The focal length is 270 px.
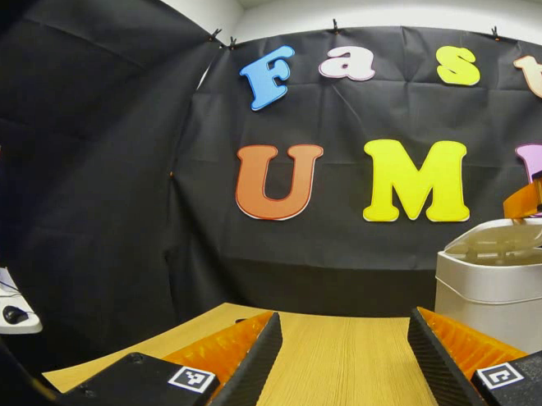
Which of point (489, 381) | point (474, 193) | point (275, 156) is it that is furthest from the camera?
point (275, 156)

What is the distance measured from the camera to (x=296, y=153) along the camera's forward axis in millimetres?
845

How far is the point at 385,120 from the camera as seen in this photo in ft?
2.503

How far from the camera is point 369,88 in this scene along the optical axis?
79.9cm

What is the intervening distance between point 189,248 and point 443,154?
36.14 inches

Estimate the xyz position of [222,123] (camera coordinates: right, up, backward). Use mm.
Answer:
(-198, 332, -942)

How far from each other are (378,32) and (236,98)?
0.672 meters

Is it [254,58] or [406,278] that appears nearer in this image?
[406,278]

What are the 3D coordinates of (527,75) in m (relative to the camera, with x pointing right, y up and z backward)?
(0.964, 0.625, -0.545)

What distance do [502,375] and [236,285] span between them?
2.742 feet

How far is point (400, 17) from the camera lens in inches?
32.29

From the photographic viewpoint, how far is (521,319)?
0.488 feet

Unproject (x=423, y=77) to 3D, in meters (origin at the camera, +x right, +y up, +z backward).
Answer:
(0.511, 0.533, -0.730)

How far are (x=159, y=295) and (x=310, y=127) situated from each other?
2.736 ft

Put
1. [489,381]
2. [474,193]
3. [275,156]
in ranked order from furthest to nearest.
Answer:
[275,156], [474,193], [489,381]

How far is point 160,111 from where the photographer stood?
33.79 inches

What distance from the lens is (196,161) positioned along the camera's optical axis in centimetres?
91.1

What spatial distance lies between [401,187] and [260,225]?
45.7 cm

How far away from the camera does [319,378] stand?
0.364m

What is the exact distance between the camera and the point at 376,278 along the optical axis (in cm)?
66.3

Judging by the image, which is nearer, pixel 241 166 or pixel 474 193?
pixel 474 193

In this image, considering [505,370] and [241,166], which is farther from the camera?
[241,166]

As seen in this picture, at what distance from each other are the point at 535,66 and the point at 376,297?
4.103 ft
